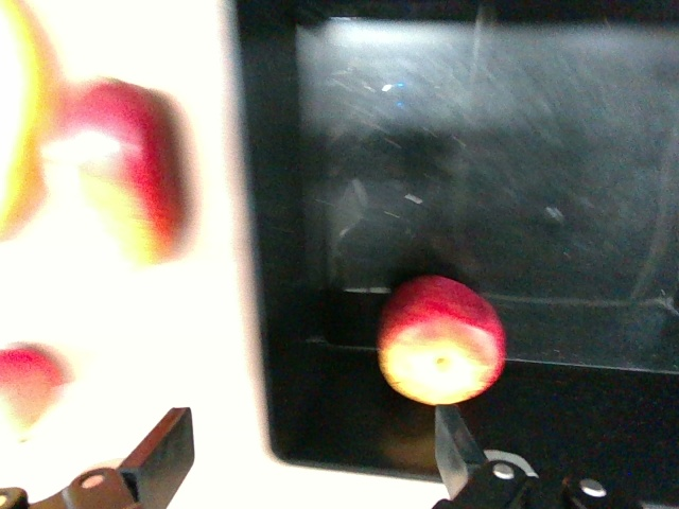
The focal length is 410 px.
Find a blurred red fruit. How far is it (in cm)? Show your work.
Position in the image: (28, 382)
Edge pixels: (33, 347), (33, 424)
Size in the image = 424 - 347 = 77 px
True size ≈ 6.3 cm
Distance = focal length × true size / size in the image = 410 × 6.3 / 77 = 33.5 cm
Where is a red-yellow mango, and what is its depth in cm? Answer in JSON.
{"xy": [134, 169], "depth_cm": 22.2}
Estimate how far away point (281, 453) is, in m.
0.229
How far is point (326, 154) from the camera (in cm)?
24.9
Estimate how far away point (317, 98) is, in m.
0.237
